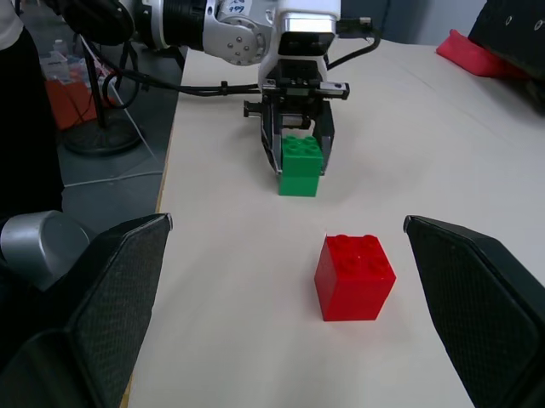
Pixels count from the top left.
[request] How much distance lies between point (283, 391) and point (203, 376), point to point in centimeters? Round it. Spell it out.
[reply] four centimetres
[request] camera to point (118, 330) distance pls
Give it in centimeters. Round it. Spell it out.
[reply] seven centimetres
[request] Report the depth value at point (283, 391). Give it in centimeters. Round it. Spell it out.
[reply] sixteen centimetres
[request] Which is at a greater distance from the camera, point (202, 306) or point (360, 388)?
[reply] point (202, 306)
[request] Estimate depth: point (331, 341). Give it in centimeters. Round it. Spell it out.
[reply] eighteen centimetres
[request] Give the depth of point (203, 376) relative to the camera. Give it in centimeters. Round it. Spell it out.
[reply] sixteen centimetres
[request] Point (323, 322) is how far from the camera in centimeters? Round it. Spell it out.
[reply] nineteen centimetres
